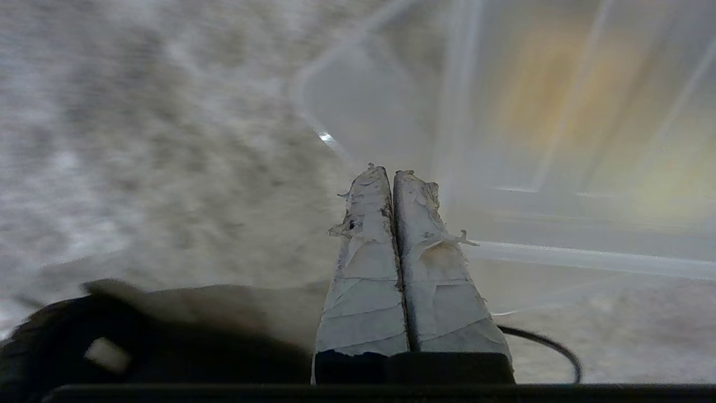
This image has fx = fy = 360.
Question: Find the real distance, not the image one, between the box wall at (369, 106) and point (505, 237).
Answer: 0.159 m.

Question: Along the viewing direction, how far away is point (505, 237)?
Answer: 0.298 m.

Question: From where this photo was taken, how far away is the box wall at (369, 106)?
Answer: 0.234 m.

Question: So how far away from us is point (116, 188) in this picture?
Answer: 0.318 m.

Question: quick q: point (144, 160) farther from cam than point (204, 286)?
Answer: No.

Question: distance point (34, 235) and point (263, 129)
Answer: 0.321 m.

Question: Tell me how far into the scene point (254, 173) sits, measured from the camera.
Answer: 0.285 m.

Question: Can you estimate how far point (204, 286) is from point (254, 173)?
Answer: 0.194 m.

